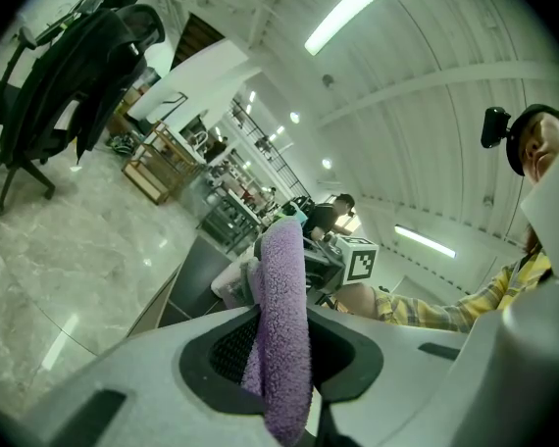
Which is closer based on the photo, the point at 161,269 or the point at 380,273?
the point at 161,269

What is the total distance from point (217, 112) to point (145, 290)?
222.88 inches

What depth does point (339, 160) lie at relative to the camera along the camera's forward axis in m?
2.975

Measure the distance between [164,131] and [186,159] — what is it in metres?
0.662

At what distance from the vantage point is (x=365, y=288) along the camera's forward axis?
0.238 metres

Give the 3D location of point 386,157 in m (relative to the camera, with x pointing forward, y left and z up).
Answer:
(2.018, -1.725, 1.083)

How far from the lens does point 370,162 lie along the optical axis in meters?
2.418

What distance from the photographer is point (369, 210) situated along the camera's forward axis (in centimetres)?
352.9

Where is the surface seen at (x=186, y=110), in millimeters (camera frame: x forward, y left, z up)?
(1741, 1383, 1749)

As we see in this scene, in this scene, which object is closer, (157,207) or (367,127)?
(157,207)

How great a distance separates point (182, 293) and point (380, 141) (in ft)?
9.127

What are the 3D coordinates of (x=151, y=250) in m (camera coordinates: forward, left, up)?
(1.038, 1.115, -0.223)

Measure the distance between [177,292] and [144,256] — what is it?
4.053 ft

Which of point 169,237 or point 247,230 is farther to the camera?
point 247,230

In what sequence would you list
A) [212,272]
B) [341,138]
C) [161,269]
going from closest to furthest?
[212,272] → [161,269] → [341,138]

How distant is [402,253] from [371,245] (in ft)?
15.162

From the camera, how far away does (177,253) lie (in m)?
1.332

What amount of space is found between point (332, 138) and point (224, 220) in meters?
2.641

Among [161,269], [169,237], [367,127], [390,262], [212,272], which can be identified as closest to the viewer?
[212,272]

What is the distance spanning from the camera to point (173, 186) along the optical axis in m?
1.747

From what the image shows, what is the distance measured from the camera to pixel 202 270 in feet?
0.796

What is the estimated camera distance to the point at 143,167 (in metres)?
1.573

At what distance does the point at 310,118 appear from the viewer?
248.6 centimetres
